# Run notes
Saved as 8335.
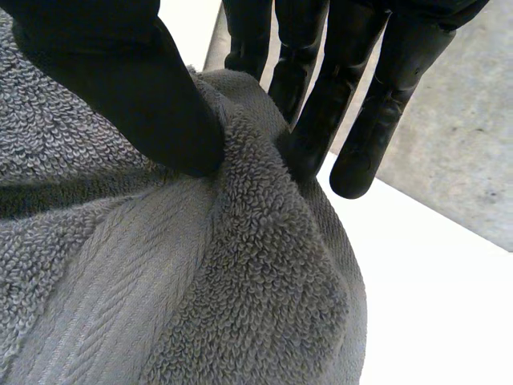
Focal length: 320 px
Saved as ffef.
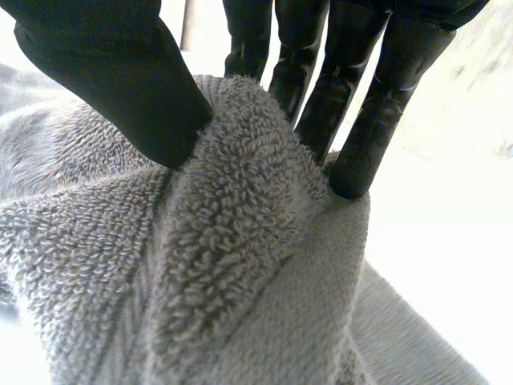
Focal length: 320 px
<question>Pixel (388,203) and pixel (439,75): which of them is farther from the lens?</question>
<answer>Probably pixel (439,75).</answer>
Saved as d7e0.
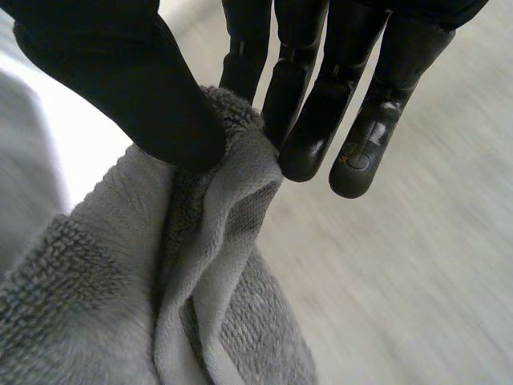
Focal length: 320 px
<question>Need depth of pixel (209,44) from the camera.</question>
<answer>That's 0.831 meters.</answer>
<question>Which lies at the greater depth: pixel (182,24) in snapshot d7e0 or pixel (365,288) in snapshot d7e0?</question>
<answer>It's pixel (182,24) in snapshot d7e0.</answer>
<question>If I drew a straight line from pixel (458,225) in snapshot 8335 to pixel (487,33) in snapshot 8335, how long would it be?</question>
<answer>It's about 0.341 meters.</answer>
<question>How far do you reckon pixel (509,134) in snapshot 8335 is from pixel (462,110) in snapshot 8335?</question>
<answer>I get 0.084 meters.</answer>
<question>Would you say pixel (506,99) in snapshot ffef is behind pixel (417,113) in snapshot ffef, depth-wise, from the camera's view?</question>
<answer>no</answer>
